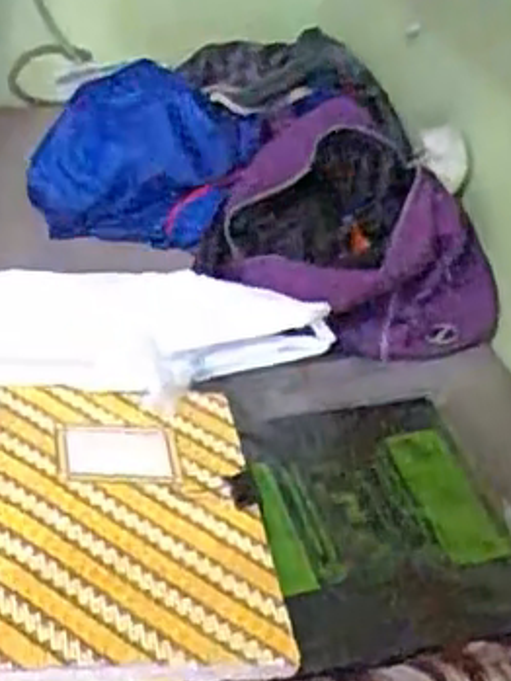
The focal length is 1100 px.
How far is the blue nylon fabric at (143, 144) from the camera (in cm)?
134.6
